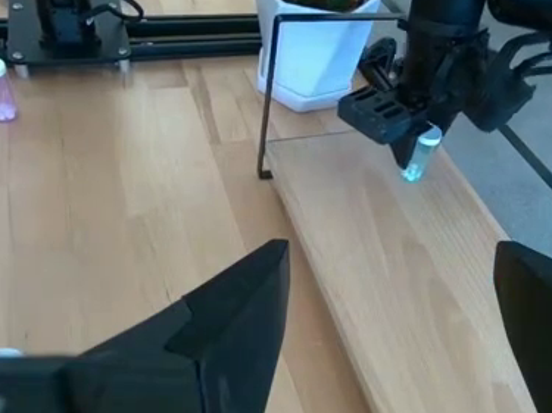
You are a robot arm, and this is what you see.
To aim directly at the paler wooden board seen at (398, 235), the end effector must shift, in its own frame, down.
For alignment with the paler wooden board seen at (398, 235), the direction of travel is right.
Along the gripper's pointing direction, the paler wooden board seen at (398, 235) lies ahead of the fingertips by 29.6 cm.
